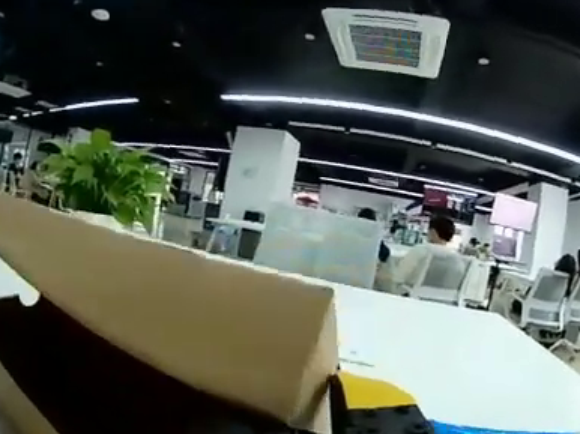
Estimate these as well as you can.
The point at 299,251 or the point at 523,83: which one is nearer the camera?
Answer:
the point at 299,251
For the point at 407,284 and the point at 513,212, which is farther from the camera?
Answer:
the point at 513,212
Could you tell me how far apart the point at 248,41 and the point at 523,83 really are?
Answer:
9.3 ft
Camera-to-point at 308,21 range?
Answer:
7.9 ft
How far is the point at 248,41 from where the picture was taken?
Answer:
9.5 ft
